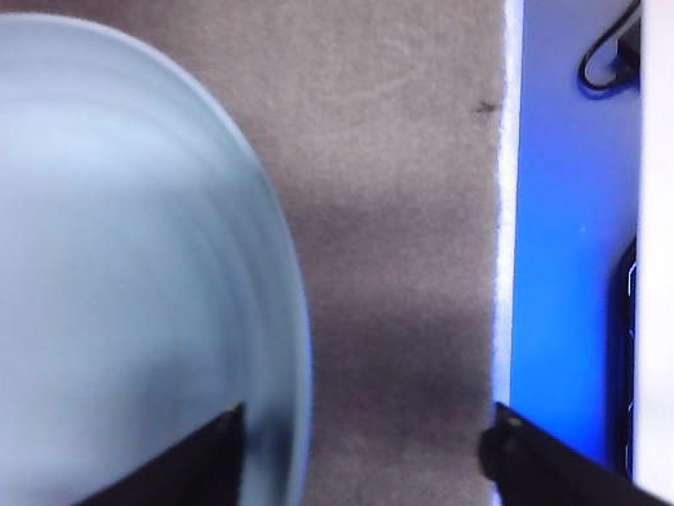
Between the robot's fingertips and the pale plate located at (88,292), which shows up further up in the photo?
The pale plate located at (88,292).
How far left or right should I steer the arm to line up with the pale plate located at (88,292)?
Left 0.077 m.
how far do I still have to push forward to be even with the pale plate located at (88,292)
0.038 m.
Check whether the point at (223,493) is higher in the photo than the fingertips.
No.
